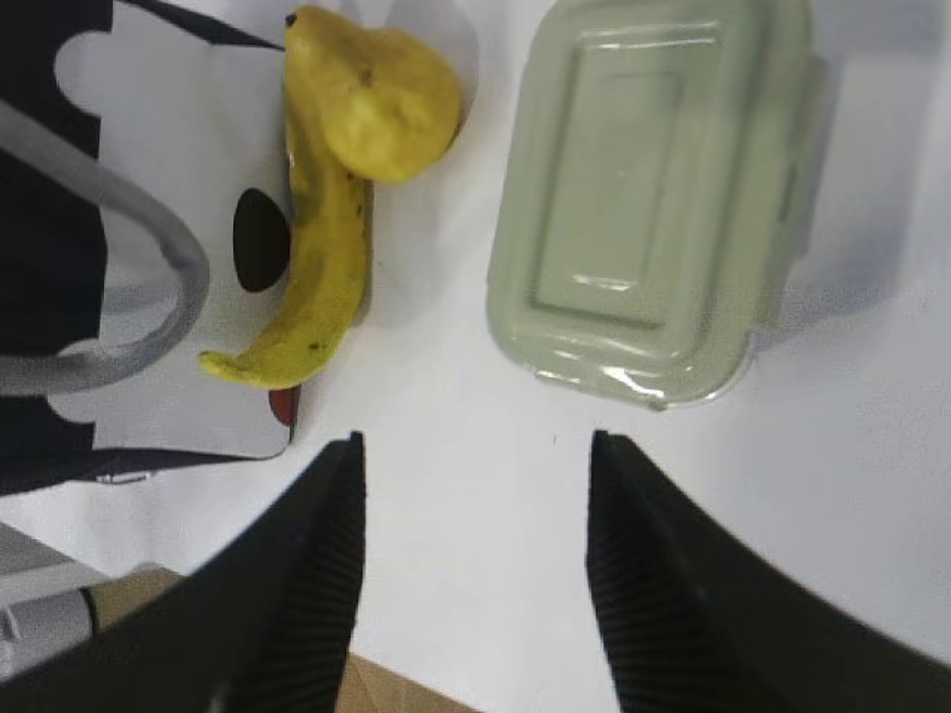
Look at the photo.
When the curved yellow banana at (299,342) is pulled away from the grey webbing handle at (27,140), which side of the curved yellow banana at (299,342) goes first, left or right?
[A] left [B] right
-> [B] right
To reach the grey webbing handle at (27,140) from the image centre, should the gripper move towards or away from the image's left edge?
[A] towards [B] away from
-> [A] towards
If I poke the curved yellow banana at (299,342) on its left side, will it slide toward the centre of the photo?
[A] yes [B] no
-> [A] yes
